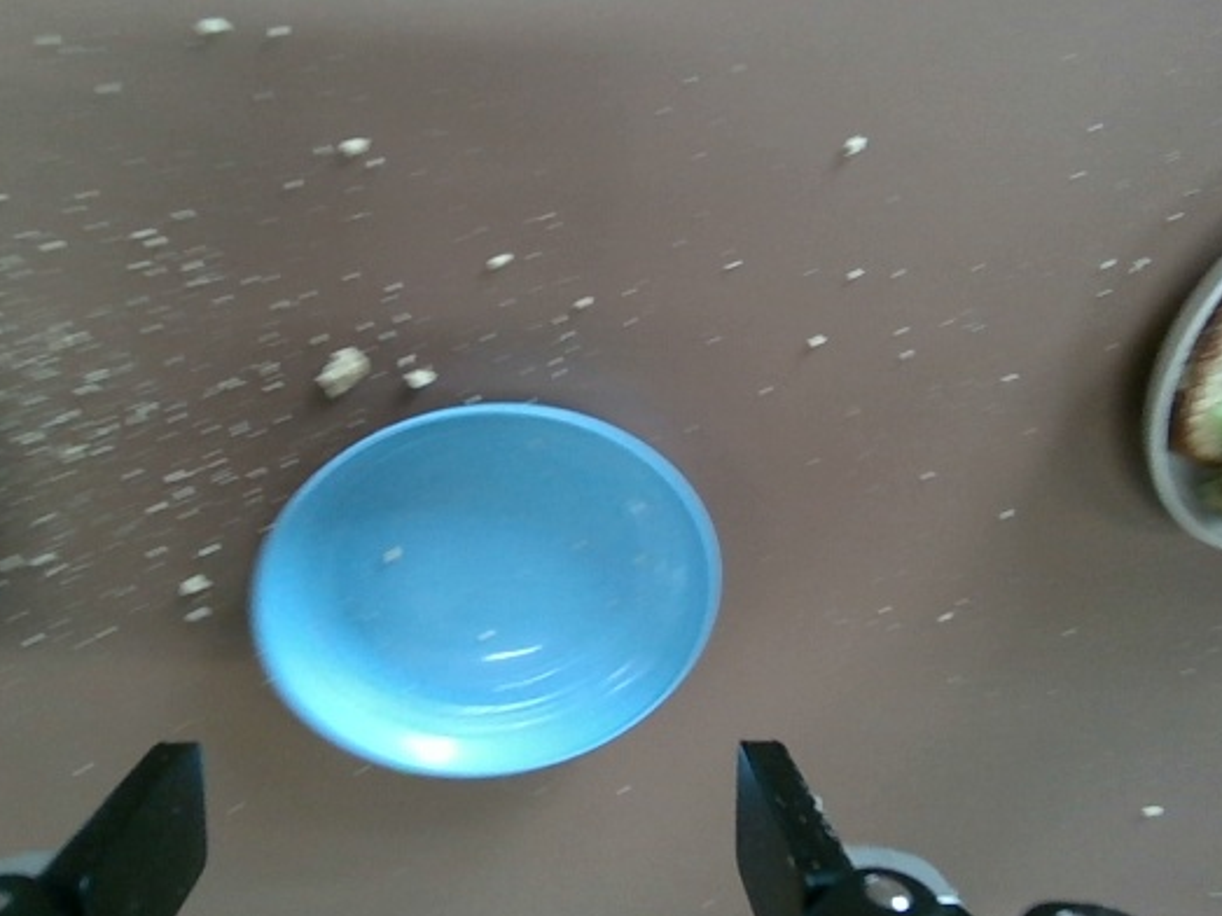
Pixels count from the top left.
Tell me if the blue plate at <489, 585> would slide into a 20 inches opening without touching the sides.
yes

